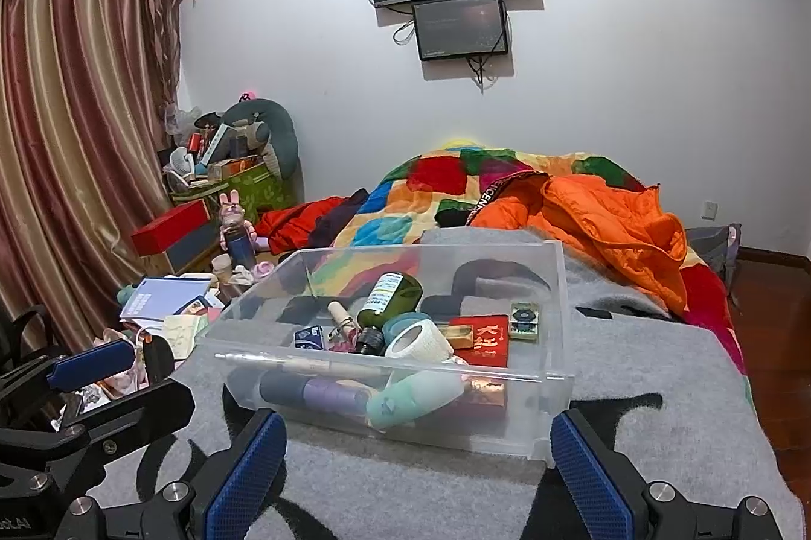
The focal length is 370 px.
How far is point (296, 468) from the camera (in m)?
0.226
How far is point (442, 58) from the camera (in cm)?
138.6
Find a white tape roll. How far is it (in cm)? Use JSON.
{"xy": [421, 342], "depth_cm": 23.2}
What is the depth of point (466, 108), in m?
1.554
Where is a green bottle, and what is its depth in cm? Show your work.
Location: (397, 293)
Edge pixels: (376, 328), (408, 275)
Span in the image = sqrt((408 - 376)^2 + (328 - 275)^2) = 62 px
Physical span: about 5.4 cm
Distance = focal length * physical span / span in the image = 370 * 5.4 / 62 = 32.2 cm
